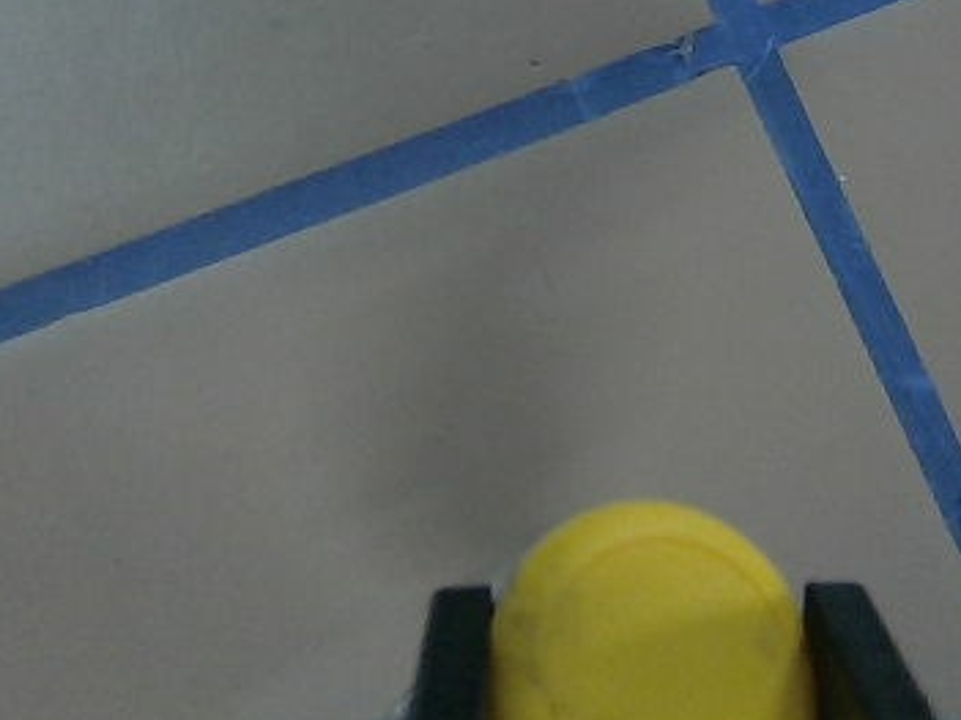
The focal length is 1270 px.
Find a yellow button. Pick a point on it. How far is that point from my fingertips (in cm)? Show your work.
Where the fingertips would meet: pixel (647, 669), depth ≈ 16.0 cm
Yellow button: pixel (652, 707), depth ≈ 13.9 cm
Forward = object depth − fingertip depth = 13.9 − 16.0 = -2.1 cm
Right of the fingertips ≈ -0.1 cm
Down from the fingertips ≈ -0.4 cm
Straight-line distance = √(forward² + right² + down²) = √((-2.1)² + (-0.1)² + (-0.4)²) = 2.1 cm
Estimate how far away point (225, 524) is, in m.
0.247
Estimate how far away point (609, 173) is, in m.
0.267
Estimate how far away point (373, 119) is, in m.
0.264
